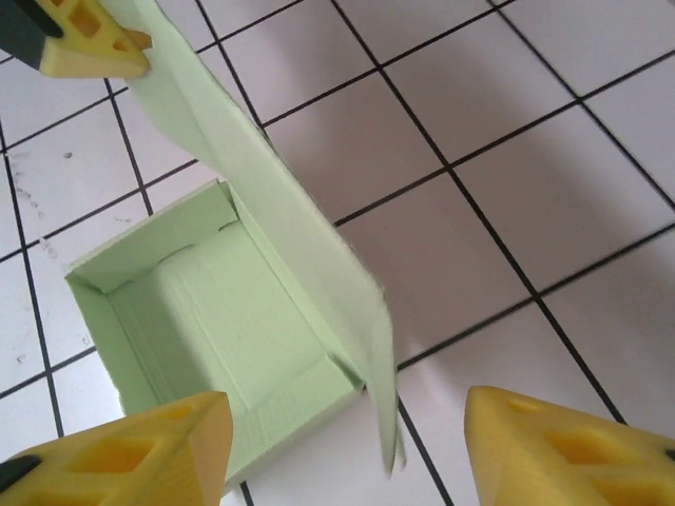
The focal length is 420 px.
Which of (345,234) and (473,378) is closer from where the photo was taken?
(473,378)

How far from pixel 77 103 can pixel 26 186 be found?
8.1 cm

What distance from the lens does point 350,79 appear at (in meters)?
0.314

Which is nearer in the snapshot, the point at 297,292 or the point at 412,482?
the point at 412,482

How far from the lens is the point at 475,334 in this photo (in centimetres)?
24.3

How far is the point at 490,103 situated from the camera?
28.9 centimetres

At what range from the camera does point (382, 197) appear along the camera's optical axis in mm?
279

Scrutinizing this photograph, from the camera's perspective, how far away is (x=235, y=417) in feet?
0.812

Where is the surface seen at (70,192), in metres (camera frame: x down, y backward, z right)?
(-0.051, -0.321, -0.208)

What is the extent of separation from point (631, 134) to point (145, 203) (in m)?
0.337

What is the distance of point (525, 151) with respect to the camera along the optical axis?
0.274m

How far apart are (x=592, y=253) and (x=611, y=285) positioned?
0.021 meters

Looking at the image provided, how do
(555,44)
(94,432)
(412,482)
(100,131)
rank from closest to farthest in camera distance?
(94,432) → (412,482) → (555,44) → (100,131)

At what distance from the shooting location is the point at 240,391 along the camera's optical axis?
25.3 centimetres

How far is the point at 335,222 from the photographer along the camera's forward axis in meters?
0.279

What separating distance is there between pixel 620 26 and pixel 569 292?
0.201 meters

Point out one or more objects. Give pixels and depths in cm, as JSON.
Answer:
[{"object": "tray", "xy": [211, 316], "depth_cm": 27.1}]

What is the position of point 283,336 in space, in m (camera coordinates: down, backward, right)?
(0.049, -0.260, -0.034)
